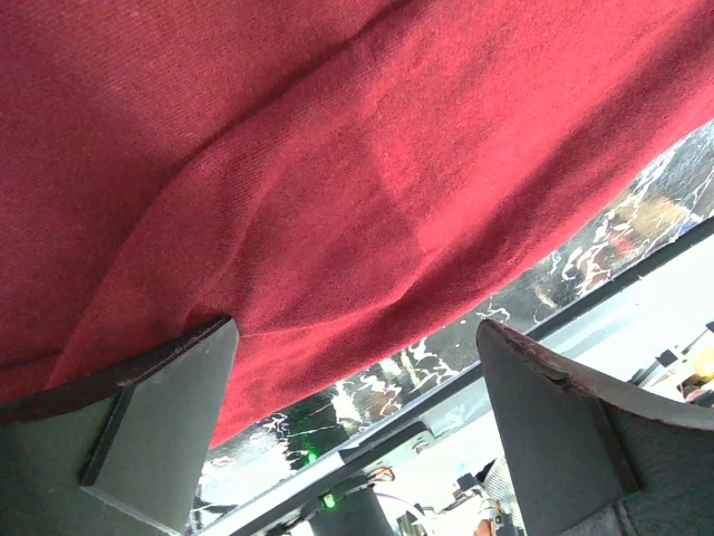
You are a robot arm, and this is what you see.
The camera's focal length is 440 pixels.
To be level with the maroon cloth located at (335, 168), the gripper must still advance 0.020 m.
